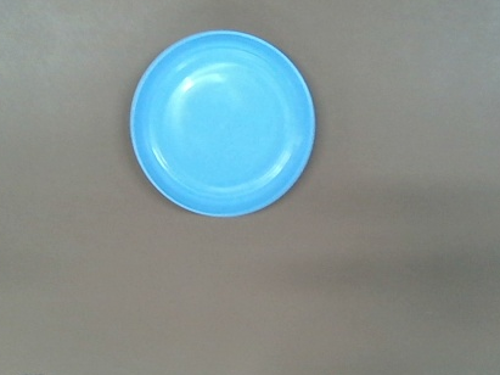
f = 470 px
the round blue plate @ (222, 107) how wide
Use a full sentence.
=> Side to side, the width of the round blue plate @ (222, 107) is about 20.1 centimeters.
